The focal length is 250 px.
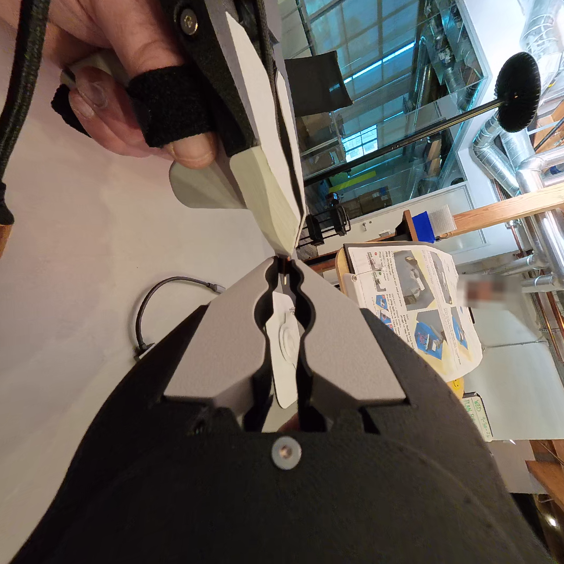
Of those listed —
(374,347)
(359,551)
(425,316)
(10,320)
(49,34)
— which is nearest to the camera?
(359,551)

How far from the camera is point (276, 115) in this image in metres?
0.113

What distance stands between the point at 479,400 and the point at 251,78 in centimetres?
178.3

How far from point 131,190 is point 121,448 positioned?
28.4 cm

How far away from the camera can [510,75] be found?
4.737 feet

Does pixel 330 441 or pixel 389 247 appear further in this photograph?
pixel 389 247

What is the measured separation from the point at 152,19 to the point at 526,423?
5.476m

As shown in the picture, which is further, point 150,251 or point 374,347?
point 150,251

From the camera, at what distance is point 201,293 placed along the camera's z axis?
0.328 m

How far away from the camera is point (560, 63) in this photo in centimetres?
218.0

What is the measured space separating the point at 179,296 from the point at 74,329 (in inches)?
4.41

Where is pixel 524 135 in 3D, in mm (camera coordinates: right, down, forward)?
(2724, -1643, 2746)

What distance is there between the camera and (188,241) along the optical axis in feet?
1.088

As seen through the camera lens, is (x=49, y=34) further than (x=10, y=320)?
No

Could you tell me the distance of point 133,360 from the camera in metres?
0.222

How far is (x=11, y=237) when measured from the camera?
0.168m

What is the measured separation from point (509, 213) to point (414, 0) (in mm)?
4586

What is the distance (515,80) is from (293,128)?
214.2cm

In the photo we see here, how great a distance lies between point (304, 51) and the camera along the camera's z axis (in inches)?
176.39

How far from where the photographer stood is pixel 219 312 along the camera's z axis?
0.092 m

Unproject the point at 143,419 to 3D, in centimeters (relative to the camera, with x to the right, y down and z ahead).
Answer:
(-3.3, 3.3, 5.9)

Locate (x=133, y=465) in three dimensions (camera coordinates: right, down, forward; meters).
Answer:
(-0.029, 0.036, 0.048)

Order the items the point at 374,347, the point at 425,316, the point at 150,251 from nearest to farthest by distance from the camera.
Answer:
the point at 374,347
the point at 150,251
the point at 425,316
